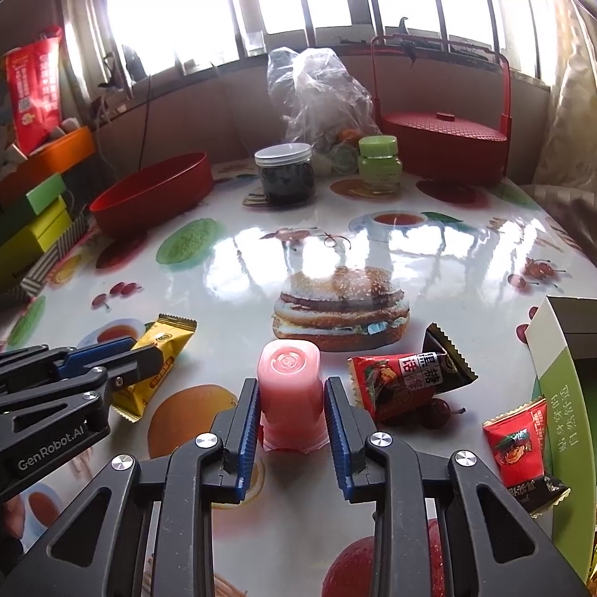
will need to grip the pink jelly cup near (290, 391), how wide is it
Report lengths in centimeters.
About 2.5 centimeters
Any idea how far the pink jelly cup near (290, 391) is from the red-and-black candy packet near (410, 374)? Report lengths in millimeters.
About 64 millimeters
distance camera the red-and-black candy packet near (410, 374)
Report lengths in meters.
About 0.127 meters
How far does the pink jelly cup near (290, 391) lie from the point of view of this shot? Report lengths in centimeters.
About 10.2 centimeters
